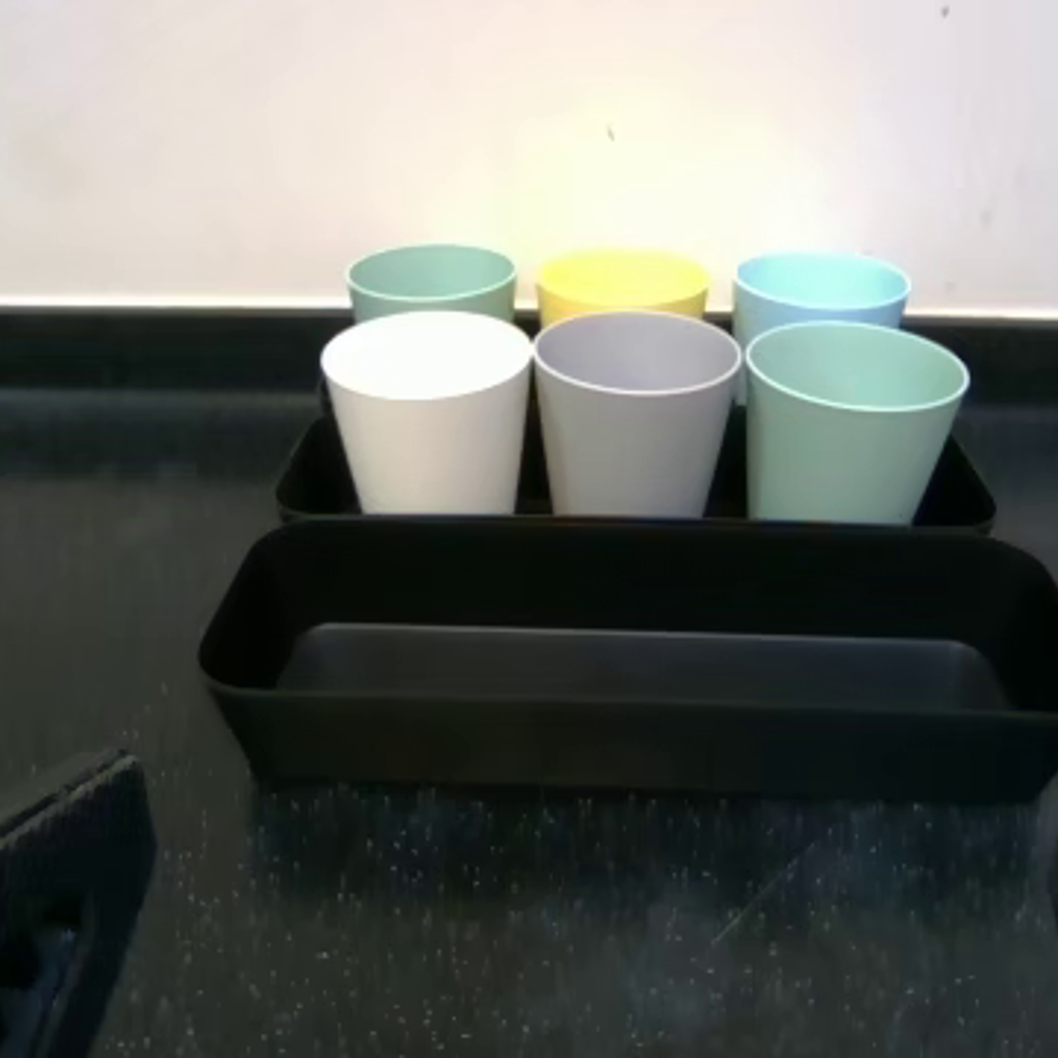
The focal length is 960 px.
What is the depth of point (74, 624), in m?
0.347
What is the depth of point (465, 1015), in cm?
22.7
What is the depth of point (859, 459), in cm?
31.3
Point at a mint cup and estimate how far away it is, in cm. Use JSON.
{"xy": [883, 412], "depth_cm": 30.2}
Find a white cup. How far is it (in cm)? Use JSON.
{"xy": [427, 368], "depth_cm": 37.5}
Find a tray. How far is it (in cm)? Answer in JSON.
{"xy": [465, 650], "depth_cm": 34.0}
